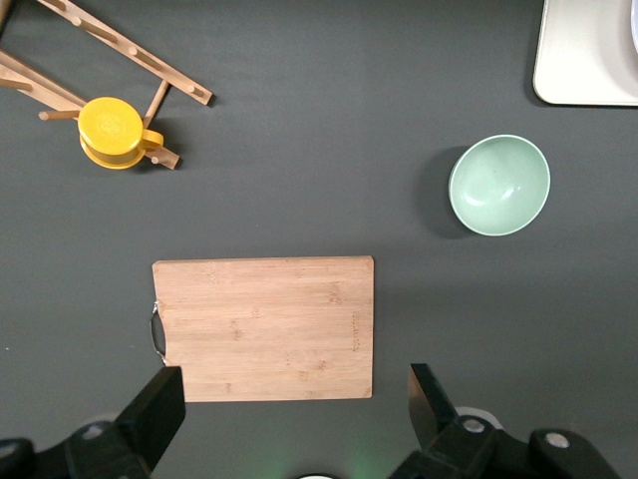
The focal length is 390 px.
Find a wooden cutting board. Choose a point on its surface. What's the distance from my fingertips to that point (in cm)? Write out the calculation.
Where the fingertips would meet: pixel (297, 390), depth ≈ 16.4 cm
Wooden cutting board: pixel (264, 328), depth ≈ 60.0 cm
Ahead = object depth − fingertip depth = 60.0 − 16.4 = 43.6 cm
Right of the fingertips ≈ -7.9 cm
Down from the fingertips ≈ 7.0 cm
Straight-line distance = √(ahead² + right² + down²) = √(43.6² + (-7.9)² + 7.0²) = 44.9 cm
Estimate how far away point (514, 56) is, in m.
0.523
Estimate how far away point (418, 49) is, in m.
0.520
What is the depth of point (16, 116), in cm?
53.4
